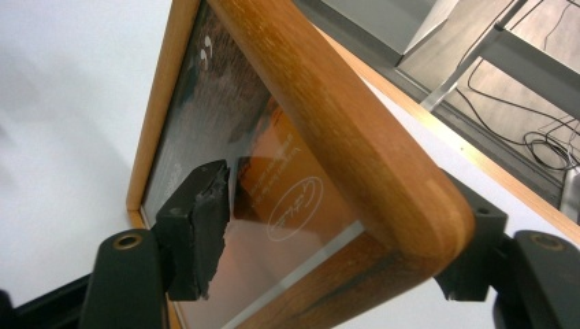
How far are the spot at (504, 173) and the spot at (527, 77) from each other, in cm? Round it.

130 centimetres

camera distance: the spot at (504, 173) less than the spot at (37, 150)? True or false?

false

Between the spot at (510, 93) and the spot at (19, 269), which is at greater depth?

the spot at (510, 93)

